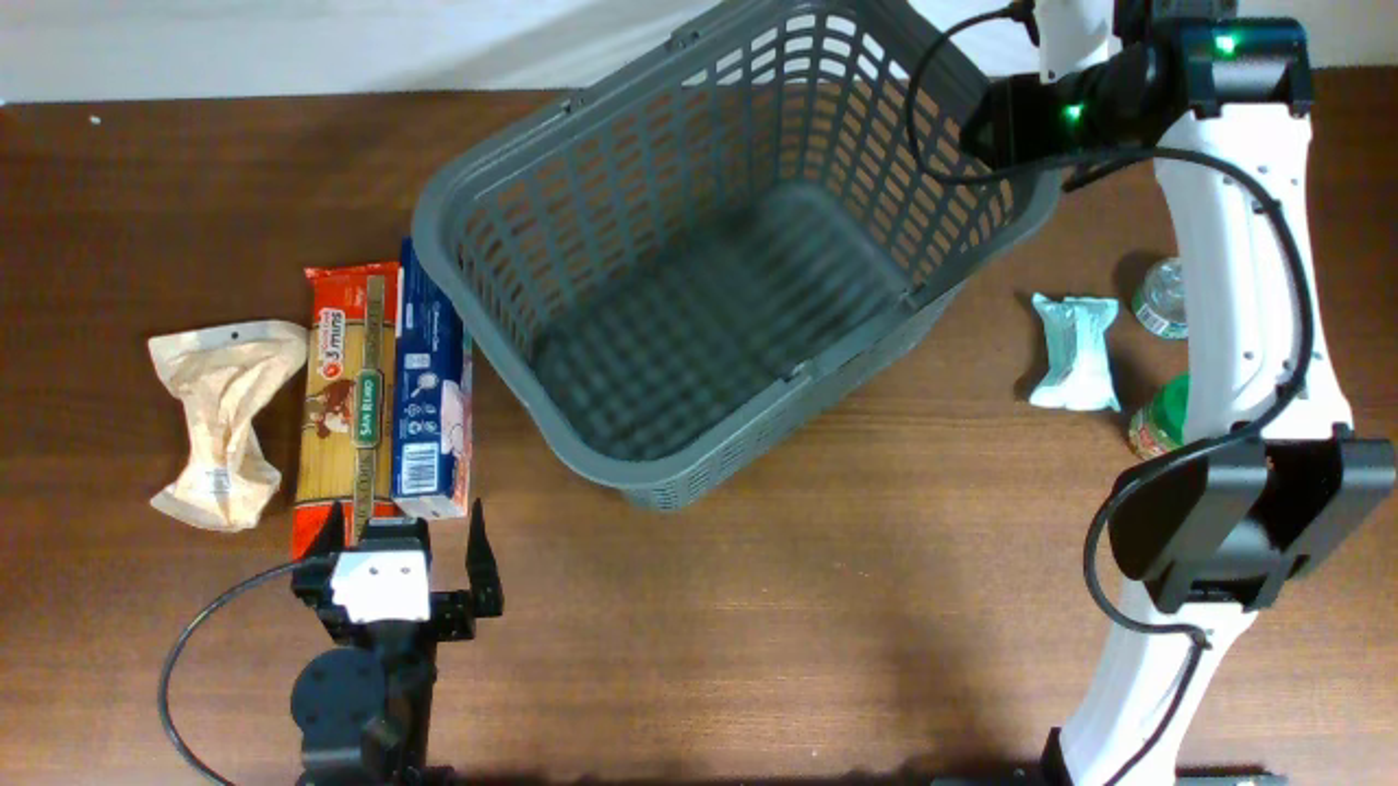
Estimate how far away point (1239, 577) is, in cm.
53.9
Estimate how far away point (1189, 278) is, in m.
0.542
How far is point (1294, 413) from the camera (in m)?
0.483
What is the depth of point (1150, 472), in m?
0.535
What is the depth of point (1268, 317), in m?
0.495
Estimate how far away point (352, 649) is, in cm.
60.5
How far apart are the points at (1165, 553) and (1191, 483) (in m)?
0.049
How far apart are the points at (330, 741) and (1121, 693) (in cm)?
47.6
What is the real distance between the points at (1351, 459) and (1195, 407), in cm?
7.4
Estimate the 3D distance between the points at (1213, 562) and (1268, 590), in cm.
4.2
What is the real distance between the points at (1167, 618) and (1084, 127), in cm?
31.9
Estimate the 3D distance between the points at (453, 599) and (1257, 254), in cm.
53.8
